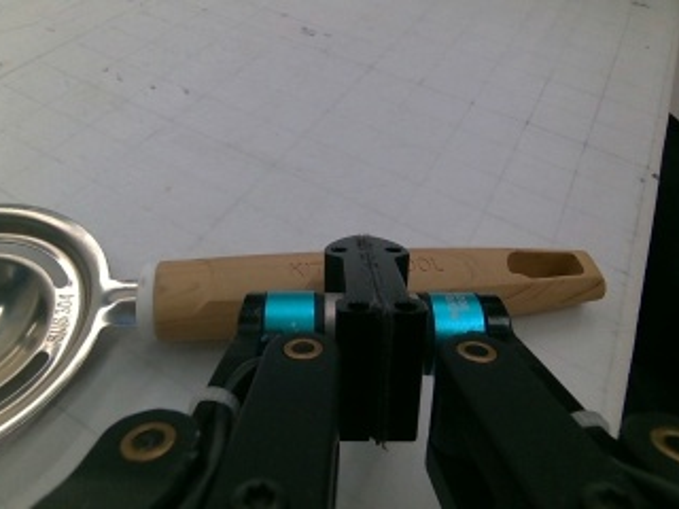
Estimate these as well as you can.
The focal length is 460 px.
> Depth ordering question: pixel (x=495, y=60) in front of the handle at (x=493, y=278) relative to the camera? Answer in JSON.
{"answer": false}
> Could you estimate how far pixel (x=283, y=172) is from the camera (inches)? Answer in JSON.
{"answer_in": 6.3}
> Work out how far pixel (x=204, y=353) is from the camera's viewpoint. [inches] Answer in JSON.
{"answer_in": 4.5}
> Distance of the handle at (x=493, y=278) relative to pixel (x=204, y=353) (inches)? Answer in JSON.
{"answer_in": 2.9}
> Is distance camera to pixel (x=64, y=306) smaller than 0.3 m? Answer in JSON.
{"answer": true}
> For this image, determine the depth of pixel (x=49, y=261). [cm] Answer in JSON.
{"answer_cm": 12.2}
